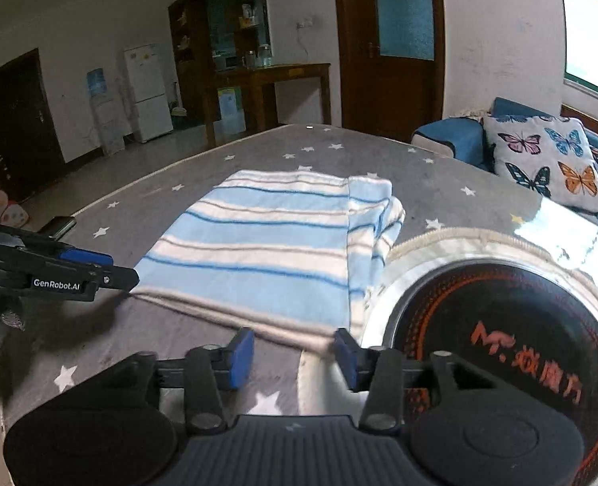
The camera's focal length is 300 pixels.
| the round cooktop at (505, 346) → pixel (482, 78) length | 187.1 centimeters. |
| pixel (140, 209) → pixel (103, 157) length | 421.3 centimeters. |
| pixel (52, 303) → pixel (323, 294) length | 28.1 centimeters. |
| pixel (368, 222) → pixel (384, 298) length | 6.4 centimeters. |
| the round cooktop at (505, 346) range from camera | 16.9 centimeters. |
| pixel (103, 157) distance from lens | 347.5 centimeters. |
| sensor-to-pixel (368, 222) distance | 24.2 centimeters. |
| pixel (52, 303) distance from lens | 22.9 centimeters. |
